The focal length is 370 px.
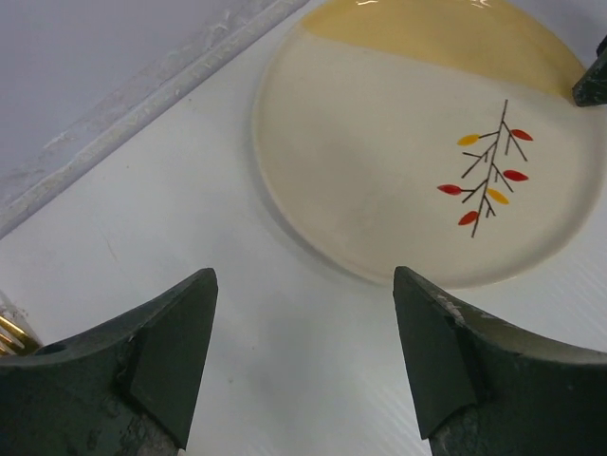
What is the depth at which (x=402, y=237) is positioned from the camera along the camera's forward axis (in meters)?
0.199

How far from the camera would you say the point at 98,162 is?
0.222 meters

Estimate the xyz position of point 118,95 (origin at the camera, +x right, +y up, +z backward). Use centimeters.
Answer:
(-11.3, 8.8, -23.5)

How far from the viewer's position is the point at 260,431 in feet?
0.587

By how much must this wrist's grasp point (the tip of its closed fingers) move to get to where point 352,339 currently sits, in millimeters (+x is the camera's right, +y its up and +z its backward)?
(30, -34, -41)

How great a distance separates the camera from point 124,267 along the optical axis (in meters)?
0.204

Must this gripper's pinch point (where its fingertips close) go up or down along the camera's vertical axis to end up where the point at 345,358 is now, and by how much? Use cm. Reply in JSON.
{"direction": "down", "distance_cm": 4.3}

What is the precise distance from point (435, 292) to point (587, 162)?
0.541 feet

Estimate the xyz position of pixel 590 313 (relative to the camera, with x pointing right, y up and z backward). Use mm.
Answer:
(152, -41, -190)

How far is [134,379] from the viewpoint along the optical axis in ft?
0.263

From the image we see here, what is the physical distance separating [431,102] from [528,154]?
0.207 feet

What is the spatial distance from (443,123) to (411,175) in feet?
0.131

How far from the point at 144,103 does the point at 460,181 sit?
0.628 feet

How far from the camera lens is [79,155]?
0.730 feet

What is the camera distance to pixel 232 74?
23.8cm

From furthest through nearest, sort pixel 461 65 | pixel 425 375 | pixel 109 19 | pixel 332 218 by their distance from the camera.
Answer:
pixel 109 19, pixel 461 65, pixel 332 218, pixel 425 375

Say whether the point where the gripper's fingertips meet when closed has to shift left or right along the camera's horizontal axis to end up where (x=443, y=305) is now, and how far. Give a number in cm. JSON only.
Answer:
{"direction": "right", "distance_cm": 4.2}

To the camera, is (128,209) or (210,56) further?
(210,56)

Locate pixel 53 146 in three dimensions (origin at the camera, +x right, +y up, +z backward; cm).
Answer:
(-14.8, 5.3, -22.7)

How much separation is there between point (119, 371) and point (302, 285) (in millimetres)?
131

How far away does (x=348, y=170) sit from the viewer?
211 mm

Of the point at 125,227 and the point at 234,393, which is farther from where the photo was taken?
the point at 125,227

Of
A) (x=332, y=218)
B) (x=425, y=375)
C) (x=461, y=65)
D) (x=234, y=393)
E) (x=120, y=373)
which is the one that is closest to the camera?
(x=120, y=373)

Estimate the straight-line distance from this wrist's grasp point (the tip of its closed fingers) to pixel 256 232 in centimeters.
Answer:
6.7

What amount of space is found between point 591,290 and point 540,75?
0.427 ft

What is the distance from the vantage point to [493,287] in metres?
0.194
